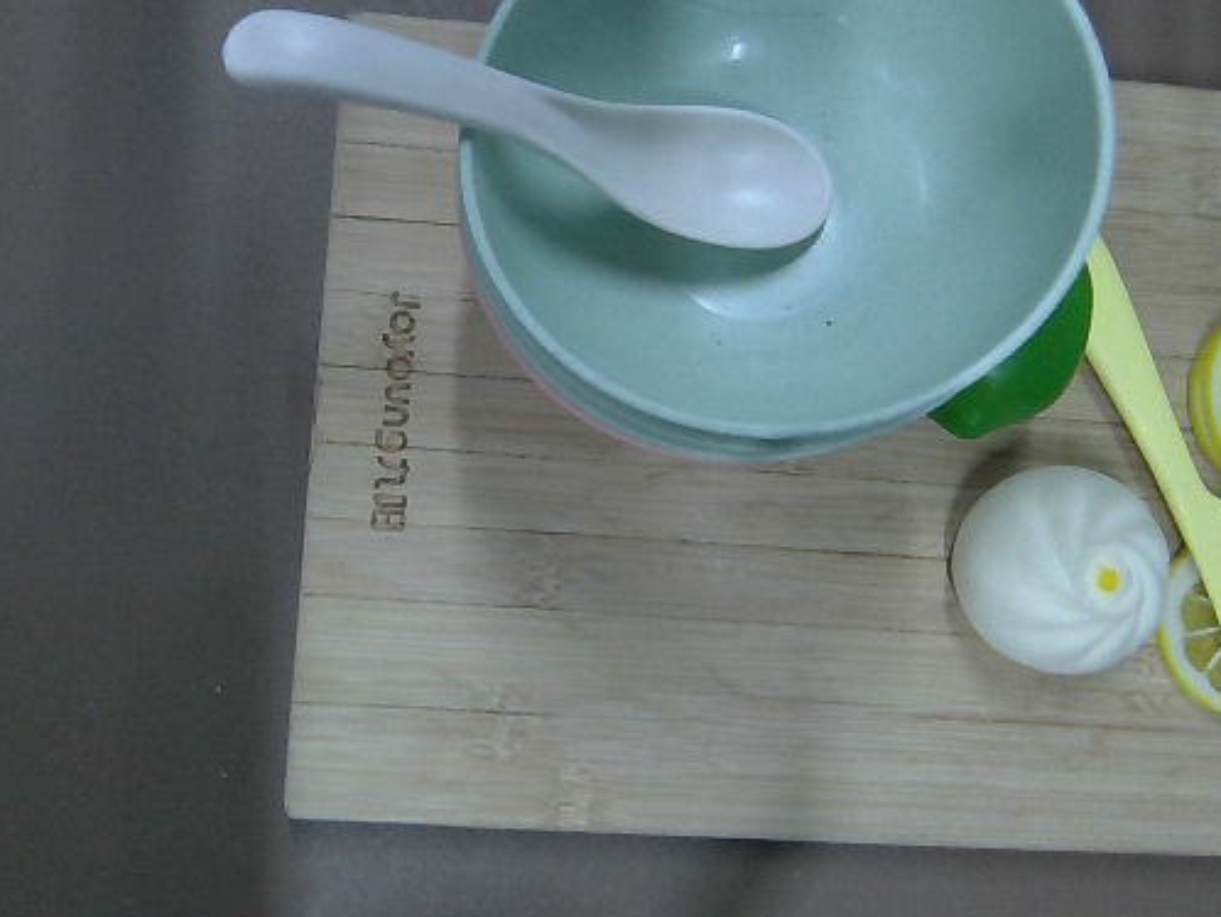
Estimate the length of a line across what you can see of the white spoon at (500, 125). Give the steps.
True size ≈ 15.0 cm
Edges: (225, 63), (830, 200)
Size in pixels = √((830 - 225)² + (200 - 63)²) = 620 px
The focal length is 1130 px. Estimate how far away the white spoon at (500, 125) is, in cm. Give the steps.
Distance = focal length × true size / size in pixels = 1130 × 15.0 / 620 = 27.3 cm
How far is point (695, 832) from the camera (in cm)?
33.6
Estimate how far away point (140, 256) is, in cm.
34.7
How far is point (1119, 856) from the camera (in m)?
0.35
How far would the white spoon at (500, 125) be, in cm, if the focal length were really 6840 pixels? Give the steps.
Distance = focal length × true size / size in pixels = 6840 × 15.0 / 620 = 165.5 cm
